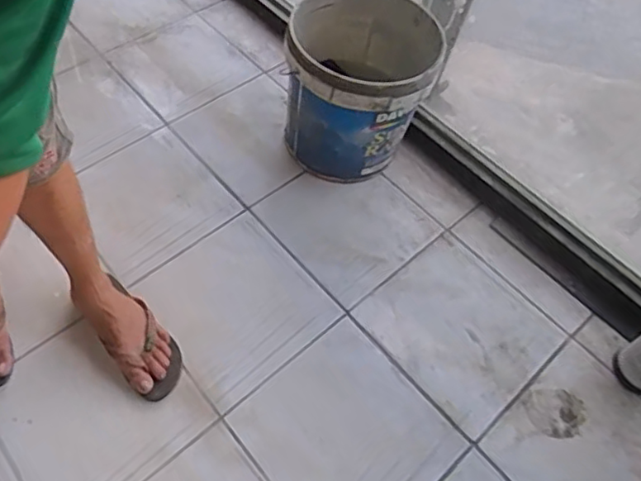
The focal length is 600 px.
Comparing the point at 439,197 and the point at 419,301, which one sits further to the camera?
the point at 439,197

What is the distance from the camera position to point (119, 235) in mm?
1209

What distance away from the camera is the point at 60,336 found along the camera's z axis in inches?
42.52

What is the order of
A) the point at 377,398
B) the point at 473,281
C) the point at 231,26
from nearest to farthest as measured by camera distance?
the point at 377,398 → the point at 473,281 → the point at 231,26

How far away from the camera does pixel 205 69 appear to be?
1585 millimetres

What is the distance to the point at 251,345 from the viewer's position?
1.156m

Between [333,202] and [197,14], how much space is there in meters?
0.753

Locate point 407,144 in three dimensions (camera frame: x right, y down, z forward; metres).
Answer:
(0.205, -0.233, 1.447)

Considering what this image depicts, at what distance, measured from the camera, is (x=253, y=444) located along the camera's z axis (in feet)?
3.524

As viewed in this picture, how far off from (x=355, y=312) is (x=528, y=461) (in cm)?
36.9

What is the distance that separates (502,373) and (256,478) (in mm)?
484

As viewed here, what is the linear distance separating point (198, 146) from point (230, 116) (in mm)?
149

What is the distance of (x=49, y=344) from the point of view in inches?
42.04

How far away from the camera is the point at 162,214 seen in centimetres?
127.0

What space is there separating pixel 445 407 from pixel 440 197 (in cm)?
48.0

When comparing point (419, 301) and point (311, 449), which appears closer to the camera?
point (311, 449)

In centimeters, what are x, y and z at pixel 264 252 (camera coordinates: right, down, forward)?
(-11.7, 2.1, 124.4)

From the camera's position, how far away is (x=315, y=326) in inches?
46.41

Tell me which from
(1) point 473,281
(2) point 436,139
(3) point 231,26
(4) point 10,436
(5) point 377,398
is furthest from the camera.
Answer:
(3) point 231,26

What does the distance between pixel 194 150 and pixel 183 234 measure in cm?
23.0

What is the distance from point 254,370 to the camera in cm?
113.8

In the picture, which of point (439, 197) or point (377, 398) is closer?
point (377, 398)

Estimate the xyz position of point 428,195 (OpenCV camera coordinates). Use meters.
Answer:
(0.242, -0.108, 1.406)
